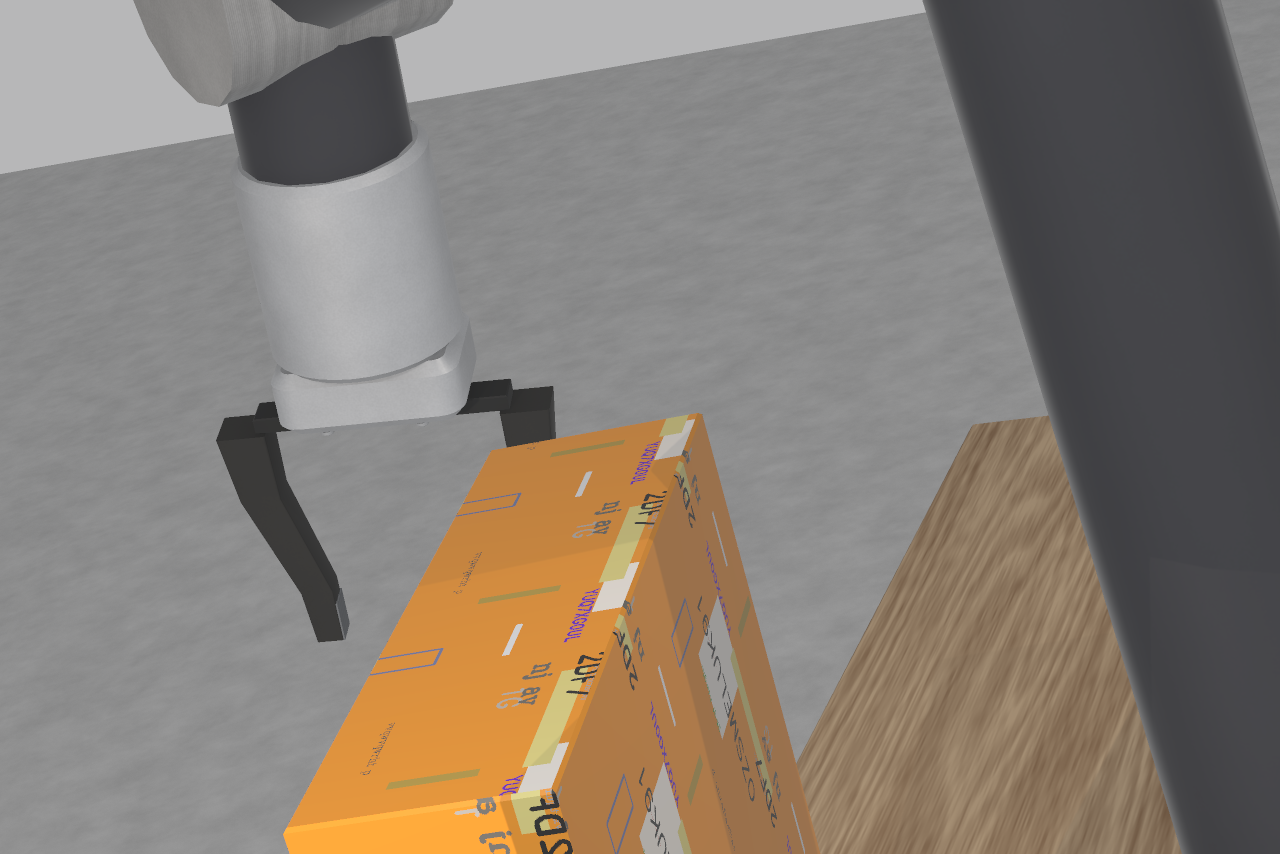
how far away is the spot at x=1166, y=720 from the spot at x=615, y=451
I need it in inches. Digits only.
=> 5.6
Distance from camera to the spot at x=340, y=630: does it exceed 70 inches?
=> No
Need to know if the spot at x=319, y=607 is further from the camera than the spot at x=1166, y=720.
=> Yes
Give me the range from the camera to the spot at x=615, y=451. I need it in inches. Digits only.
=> 26.9
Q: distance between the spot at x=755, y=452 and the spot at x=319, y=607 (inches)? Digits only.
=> 95.9
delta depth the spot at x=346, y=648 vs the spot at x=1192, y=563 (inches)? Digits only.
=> 104.1
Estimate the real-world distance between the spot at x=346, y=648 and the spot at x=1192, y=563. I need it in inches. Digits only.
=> 105.9
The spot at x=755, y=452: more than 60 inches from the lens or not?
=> Yes
